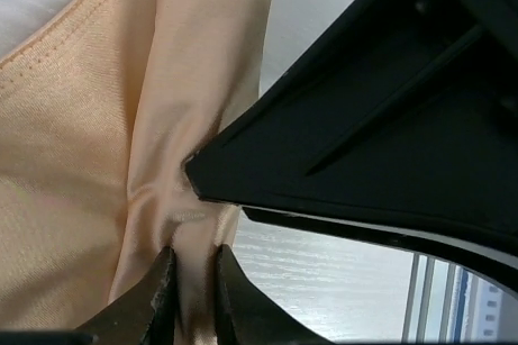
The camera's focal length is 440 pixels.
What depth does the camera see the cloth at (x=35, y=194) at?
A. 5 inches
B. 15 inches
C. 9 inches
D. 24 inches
A
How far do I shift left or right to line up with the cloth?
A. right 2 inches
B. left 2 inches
B
